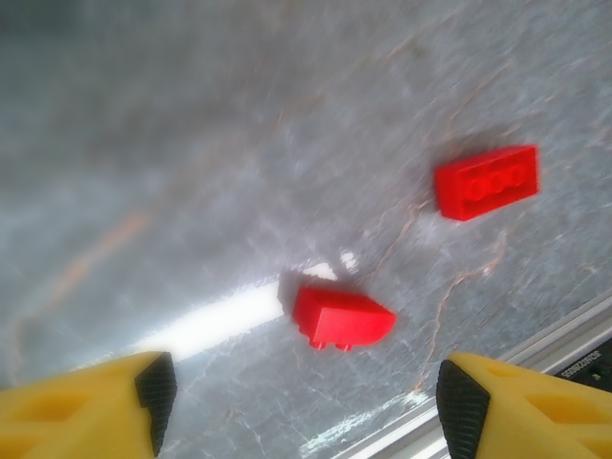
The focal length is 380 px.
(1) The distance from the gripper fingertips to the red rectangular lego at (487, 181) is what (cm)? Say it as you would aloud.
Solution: eighteen centimetres
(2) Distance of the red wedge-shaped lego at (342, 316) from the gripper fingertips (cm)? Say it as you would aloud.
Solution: ten centimetres
